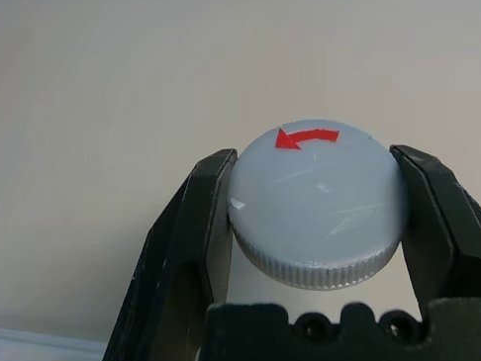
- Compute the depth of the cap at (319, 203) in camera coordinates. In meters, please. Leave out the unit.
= 0.104
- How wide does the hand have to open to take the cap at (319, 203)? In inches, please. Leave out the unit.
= 1.9
